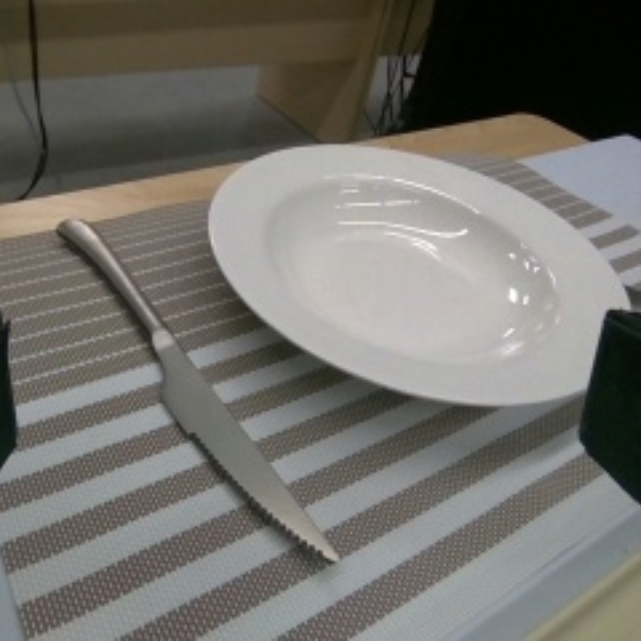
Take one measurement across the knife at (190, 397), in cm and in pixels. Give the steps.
Actual size ≈ 1.9 cm
Edge pixels: (172, 411), (207, 386)
Apparent size = sqrt((207 - 172)^2 + (411 - 386)^2) = 43 px
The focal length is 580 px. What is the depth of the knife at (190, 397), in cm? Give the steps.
Distance = focal length * actual size / apparent size = 580 * 1.9 / 43 = 25.6 cm
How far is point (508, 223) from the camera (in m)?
0.34
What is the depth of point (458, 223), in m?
0.35
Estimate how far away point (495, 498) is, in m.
0.23
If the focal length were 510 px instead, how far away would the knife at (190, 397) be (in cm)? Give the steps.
Distance = focal length * actual size / apparent size = 510 * 1.9 / 43 = 22.5 cm
